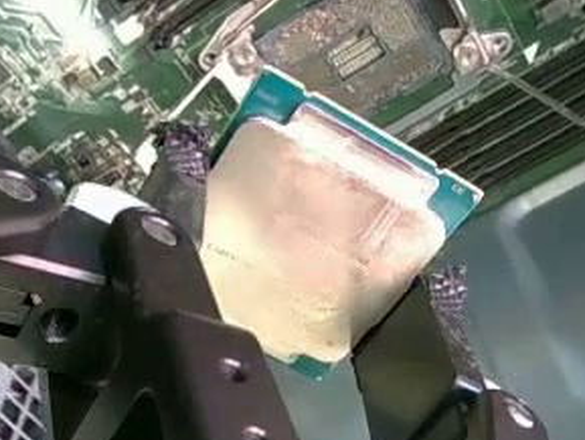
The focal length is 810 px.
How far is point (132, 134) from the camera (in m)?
0.327
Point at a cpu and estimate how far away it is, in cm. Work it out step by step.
Position in the image: (320, 238)
Endpoints: (208, 171), (404, 289)
Apparent span = √((404 - 208)² + (289 - 171)²) = 229 px
True span ≈ 4.2 cm
Distance from the camera = focal length · true span / apparent span = 810 · 4.2 / 229 = 14.9 cm
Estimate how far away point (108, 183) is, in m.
0.338
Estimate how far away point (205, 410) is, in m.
0.078
